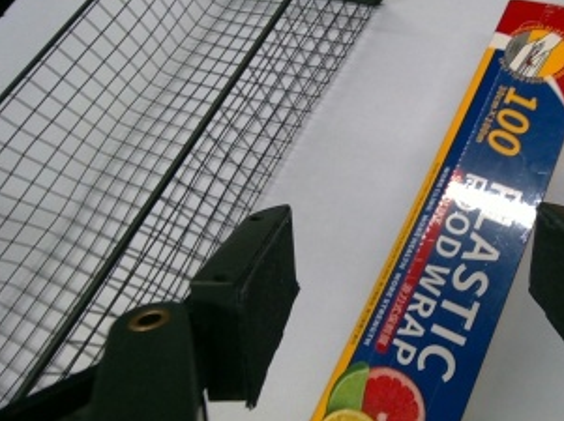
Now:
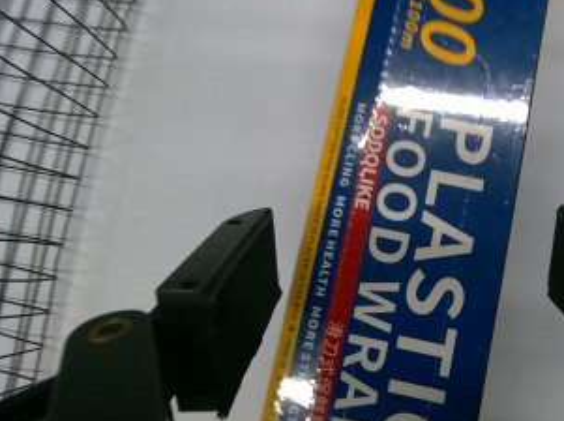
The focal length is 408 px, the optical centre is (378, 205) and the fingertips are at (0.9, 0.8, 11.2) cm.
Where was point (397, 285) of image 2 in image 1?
[448, 270]
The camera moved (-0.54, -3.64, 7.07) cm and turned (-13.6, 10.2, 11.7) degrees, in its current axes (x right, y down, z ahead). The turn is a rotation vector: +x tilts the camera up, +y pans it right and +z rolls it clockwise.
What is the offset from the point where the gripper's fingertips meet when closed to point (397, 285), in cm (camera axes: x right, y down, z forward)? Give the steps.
In image 1: (448, 270)
Lens distortion: small
Corrected for the turn = (448, 270) rotated by (13.6, -10.2, -11.7) degrees = (376, 165)
Shift in y = 165 - 285 = -120 px
Pixels from centre = 165 - 205 = -40 px
Depth = (focal length * move down - pixels from centre * move ahead) / shift = (408 * (-3.64) - (-40) * 7.07) / (-120) = (-1485.12 - (-282.8)) / (-120) = -1202.32 / (-120) = 10.0 cm
Right of the camera = (x - centre x) * depth / focal length = (397 - 378) * 10.0 / 408 = 0.5 cm
Down from the camera = (y - centre y) * depth / focal length = (285 - 205) * 10.0 / 408 = 2.0 cm
From the fingertips = (right, down, depth) - fingertips = (0.5, 2.0, 10.0) - (0.9, 0.8, 11.2) = (-0.4, 1.2, -1.2) cm
Would closing now pinch that exact spot? yes
